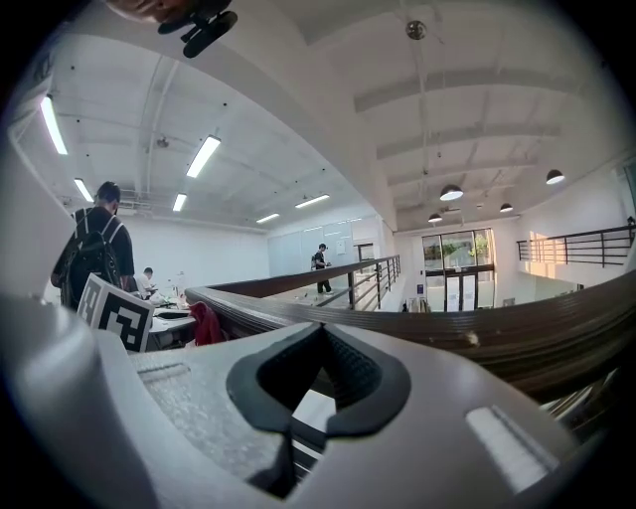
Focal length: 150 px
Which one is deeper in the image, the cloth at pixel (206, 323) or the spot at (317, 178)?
spot at (317, 178)
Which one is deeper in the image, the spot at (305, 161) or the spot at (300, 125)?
spot at (305, 161)
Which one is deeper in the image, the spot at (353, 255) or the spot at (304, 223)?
spot at (304, 223)
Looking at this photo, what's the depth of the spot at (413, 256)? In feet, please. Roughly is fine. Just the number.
21
